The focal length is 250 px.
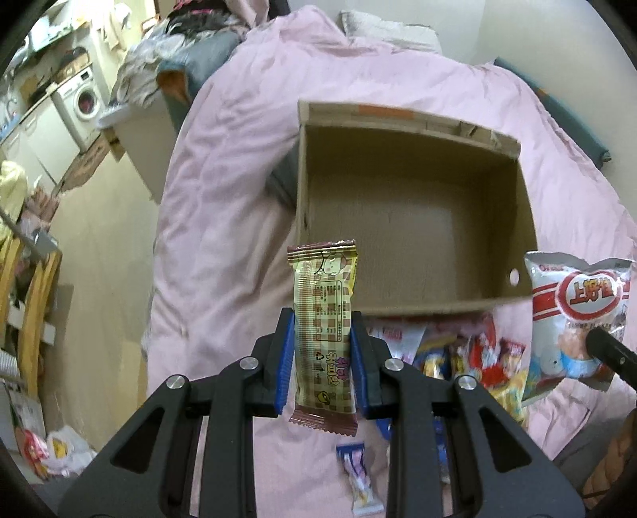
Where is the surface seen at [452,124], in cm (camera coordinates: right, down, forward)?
(24.7, -24.4, 36.0)

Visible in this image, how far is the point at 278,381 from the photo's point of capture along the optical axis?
0.241ft

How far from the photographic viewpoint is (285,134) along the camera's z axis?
0.411 meters

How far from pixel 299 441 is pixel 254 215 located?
0.290 meters

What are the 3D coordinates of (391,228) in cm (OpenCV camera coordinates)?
(9.3, -3.5, 30.7)

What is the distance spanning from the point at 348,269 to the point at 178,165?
0.343 metres

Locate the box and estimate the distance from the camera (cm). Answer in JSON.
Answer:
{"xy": [414, 215], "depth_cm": 31.2}

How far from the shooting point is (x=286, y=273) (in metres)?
0.297

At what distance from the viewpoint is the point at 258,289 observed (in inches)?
11.39

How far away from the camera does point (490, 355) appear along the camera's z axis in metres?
0.207

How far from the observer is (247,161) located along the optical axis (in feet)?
1.215

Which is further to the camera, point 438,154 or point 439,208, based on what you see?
point 439,208

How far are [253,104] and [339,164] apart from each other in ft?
0.876

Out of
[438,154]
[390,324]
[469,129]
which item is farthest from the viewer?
[469,129]

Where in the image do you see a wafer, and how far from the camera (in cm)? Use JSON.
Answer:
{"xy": [323, 318], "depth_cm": 10.9}

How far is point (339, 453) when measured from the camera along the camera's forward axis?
18.9 cm

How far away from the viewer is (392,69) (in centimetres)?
65.8

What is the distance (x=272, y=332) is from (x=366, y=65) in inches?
35.03

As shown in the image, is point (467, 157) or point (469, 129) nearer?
point (467, 157)
